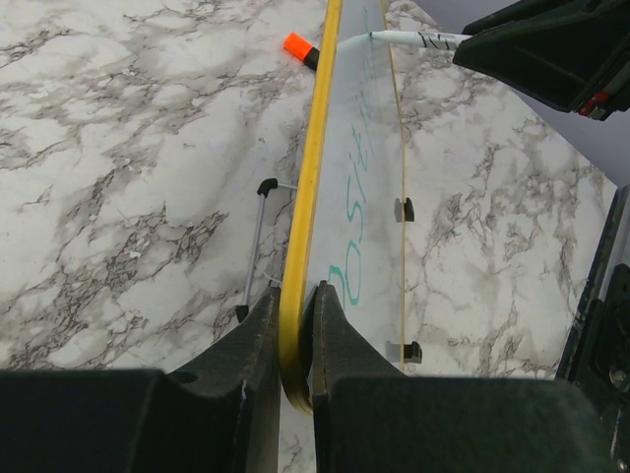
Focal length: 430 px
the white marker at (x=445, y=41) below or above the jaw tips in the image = above
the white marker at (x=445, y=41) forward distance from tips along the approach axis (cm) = 19.7
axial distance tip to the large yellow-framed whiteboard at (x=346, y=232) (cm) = 4.5
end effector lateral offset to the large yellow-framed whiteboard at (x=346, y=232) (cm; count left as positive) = -1.9
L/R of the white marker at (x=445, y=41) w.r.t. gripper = right
